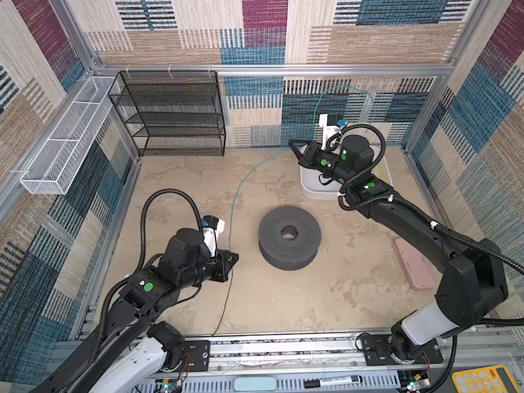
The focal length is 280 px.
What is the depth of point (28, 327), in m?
0.68
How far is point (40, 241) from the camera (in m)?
0.73
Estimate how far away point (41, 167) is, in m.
0.69
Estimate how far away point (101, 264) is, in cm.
96.5
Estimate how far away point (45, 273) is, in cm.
73.8
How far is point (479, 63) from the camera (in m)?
0.87
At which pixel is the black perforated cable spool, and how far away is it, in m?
(298, 253), 0.861 m
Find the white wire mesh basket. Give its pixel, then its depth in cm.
(47, 173), 70.2 cm
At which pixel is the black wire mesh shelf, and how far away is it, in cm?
(164, 113), 112.7 cm
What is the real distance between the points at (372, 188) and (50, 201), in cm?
81.8
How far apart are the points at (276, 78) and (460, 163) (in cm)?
69.8
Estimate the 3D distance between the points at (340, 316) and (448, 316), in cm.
36.9
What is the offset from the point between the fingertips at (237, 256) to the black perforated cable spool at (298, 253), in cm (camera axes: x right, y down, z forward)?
17.5, 2.6, 12.8
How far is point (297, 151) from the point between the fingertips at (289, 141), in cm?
4.3
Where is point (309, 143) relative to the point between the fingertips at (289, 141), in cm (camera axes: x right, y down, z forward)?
4.3, 1.2, -5.4
